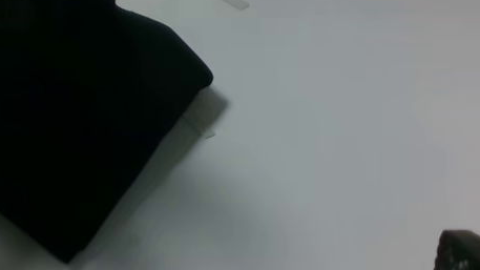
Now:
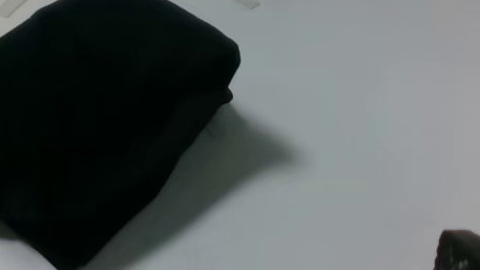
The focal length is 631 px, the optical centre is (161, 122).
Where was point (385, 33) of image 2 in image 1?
[372, 33]
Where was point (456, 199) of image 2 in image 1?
[441, 197]
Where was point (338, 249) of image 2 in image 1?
[325, 247]
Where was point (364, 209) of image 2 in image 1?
[351, 207]
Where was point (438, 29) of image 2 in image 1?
[424, 30]
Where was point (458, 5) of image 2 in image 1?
[444, 6]
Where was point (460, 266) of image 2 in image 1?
on the gripper
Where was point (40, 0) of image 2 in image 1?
out of view
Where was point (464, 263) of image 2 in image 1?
on the gripper
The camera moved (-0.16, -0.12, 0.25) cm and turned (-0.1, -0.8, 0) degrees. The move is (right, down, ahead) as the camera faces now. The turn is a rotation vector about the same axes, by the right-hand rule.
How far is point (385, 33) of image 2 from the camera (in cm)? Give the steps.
In image 1: (372, 33)
Lens distortion: small
Corrected for the turn = (372, 33) rotated by (0.1, 0.8, 0) degrees = (382, 31)
Disparity in x = 382 - 385 = -3 px, too small to triangulate
Depth ≈ 54.3 cm
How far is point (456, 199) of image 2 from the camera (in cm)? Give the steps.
In image 1: (441, 197)
Lens distortion: small
Corrected for the turn = (441, 197) rotated by (0.1, 0.8, 0) degrees = (452, 196)
Disparity in x = 452 - 456 = -4 px, too small to triangulate
Depth ≈ 43.2 cm
